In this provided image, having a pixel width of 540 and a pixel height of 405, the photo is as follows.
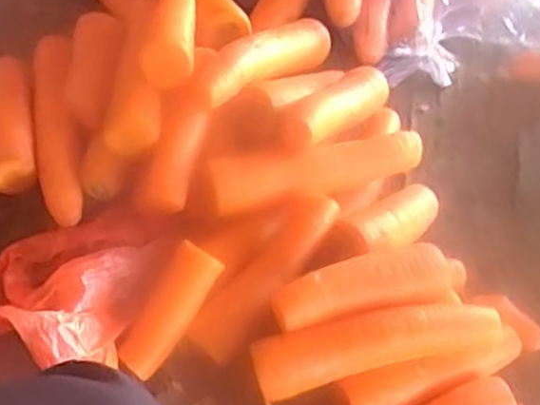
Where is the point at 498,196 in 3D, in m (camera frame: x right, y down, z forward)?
(0.210, -0.006, 0.696)

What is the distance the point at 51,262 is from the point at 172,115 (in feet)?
0.491

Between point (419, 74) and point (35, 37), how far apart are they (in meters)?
0.380

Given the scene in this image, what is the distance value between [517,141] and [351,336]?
1.100ft

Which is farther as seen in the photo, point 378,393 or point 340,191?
point 340,191

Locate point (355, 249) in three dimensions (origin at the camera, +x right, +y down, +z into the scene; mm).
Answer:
(62, 34, 543)

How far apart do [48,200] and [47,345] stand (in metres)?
0.154

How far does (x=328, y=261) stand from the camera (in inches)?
21.33

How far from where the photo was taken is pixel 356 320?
0.511 meters

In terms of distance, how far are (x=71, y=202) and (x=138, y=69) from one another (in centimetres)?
12.0

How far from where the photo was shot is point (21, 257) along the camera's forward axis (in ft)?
1.865

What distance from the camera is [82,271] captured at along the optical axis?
0.526m

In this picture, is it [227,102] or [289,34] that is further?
[289,34]

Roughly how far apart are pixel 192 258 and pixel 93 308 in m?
0.077

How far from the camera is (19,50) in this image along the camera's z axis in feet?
2.242

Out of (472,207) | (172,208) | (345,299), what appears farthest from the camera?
(472,207)

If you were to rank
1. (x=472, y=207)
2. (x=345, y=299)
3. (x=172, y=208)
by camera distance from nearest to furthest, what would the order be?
(x=345, y=299) → (x=172, y=208) → (x=472, y=207)

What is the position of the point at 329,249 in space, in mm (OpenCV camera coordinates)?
(43, 35, 546)

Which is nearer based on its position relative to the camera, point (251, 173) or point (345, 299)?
point (345, 299)

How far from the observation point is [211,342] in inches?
21.01

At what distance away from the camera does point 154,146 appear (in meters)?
0.582

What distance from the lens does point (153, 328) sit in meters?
0.515

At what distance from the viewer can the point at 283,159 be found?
0.595 meters
